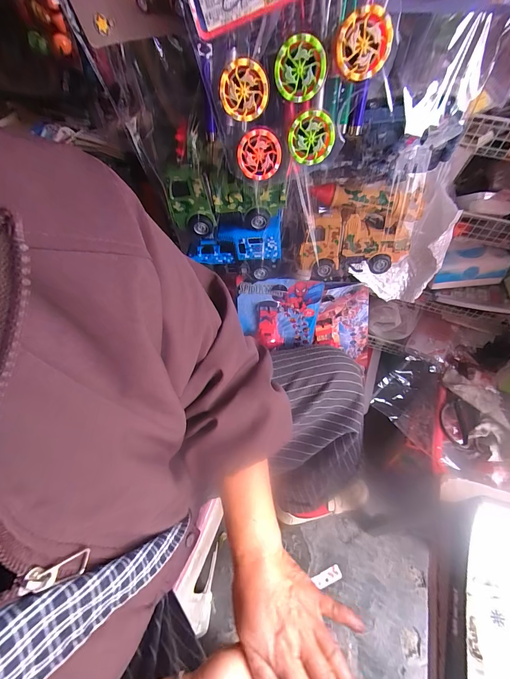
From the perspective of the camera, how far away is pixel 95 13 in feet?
0.81

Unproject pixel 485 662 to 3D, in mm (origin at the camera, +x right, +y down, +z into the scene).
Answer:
(218, 305, 285)

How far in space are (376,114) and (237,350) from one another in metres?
0.27

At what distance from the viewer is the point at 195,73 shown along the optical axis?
29.8 centimetres

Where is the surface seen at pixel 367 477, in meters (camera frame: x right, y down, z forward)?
(0.275, 0.338, 0.739)

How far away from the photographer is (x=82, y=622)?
0.15 m

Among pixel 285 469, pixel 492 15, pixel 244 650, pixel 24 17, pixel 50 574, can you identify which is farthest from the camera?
pixel 24 17

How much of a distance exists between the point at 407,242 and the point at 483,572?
1.249 ft

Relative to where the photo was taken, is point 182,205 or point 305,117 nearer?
point 305,117

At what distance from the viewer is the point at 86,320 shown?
6.43 inches

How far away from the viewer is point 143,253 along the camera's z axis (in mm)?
175

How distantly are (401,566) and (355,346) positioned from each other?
0.52 m

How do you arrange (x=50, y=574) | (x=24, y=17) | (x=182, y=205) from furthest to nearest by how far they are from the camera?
(x=24, y=17) > (x=182, y=205) > (x=50, y=574)

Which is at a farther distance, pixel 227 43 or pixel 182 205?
pixel 182 205

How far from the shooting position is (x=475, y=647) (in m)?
0.29

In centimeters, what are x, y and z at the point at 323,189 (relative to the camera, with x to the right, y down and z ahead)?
(8.6, -19.0, 38.0)

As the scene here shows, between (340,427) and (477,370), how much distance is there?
35.1 centimetres

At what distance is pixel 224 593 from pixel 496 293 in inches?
32.76

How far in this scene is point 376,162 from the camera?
31.6cm

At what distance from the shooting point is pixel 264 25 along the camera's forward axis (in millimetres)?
237

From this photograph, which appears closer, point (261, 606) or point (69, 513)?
point (69, 513)

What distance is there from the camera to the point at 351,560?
0.68 meters

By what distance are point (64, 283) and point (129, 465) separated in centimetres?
10.9
